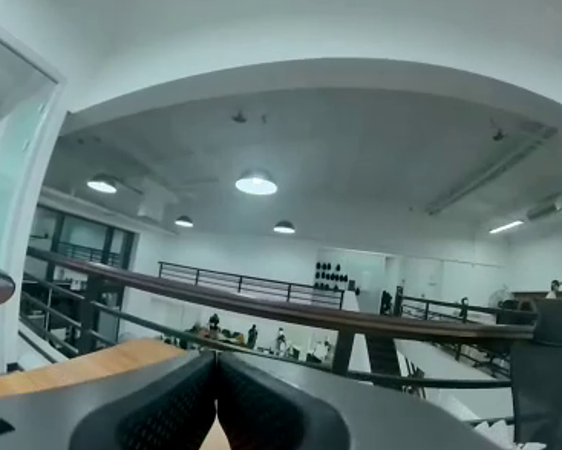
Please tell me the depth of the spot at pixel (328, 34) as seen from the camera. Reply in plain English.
The spot at pixel (328, 34) lies at roughly 1232 mm from the camera.
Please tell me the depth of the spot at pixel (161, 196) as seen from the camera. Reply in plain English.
The spot at pixel (161, 196) lies at roughly 5186 mm from the camera.
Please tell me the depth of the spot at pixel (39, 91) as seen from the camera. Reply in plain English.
The spot at pixel (39, 91) lies at roughly 1133 mm from the camera.
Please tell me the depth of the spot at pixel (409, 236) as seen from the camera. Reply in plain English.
The spot at pixel (409, 236) lies at roughly 5952 mm from the camera.
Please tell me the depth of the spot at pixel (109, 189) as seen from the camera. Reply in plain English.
The spot at pixel (109, 189) lies at roughly 3678 mm from the camera.
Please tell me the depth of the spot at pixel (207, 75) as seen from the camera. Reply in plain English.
The spot at pixel (207, 75) lies at roughly 1292 mm from the camera.
